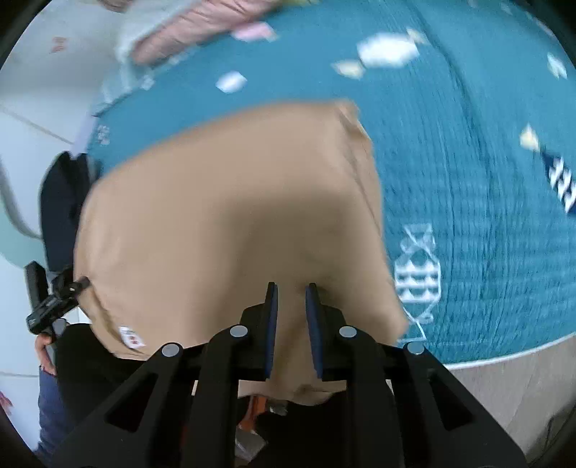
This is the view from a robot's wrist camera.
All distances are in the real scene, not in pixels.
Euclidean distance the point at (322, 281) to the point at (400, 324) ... 5.6 cm
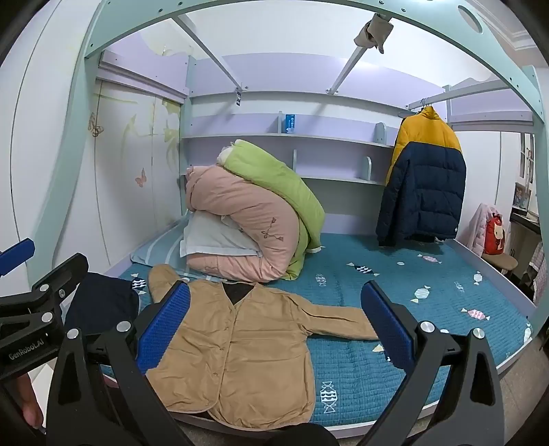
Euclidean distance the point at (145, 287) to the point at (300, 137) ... 117.9 cm
